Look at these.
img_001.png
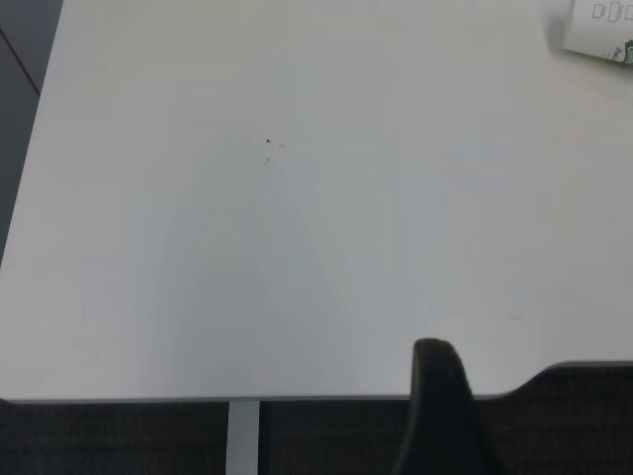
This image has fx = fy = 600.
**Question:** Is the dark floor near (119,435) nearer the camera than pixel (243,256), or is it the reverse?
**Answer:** pixel (243,256)

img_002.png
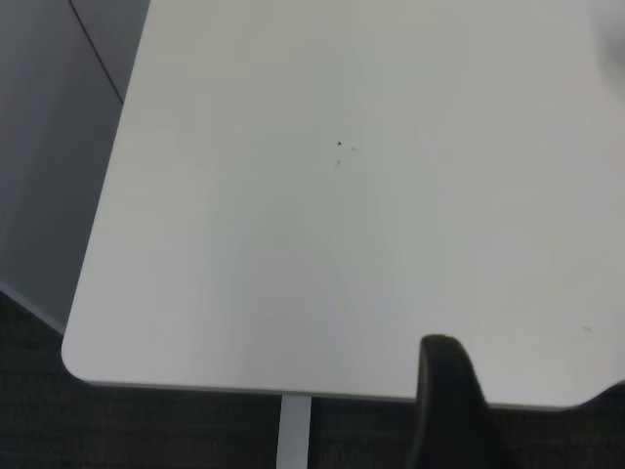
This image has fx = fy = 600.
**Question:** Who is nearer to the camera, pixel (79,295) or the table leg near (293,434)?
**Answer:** pixel (79,295)

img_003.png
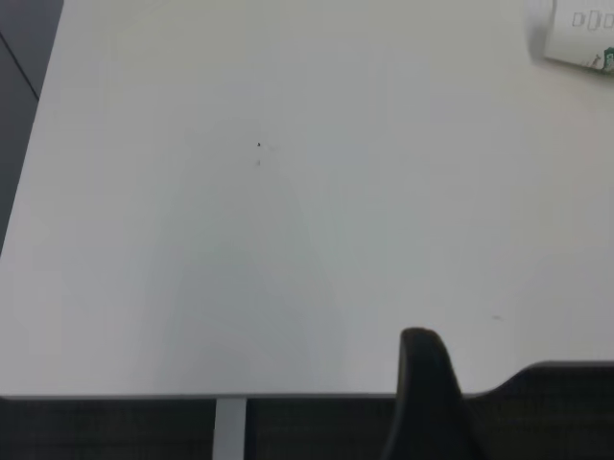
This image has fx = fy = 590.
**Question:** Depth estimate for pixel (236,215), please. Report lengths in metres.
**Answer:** about 0.532 meters

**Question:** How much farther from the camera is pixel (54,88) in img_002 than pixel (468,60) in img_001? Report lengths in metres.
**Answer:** 0.324 meters

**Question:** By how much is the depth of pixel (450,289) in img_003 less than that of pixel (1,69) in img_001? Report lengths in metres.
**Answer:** 0.509 meters

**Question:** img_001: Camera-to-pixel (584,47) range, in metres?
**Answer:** about 0.577 meters

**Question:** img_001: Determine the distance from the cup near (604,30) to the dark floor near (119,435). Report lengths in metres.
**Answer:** about 1.180 meters

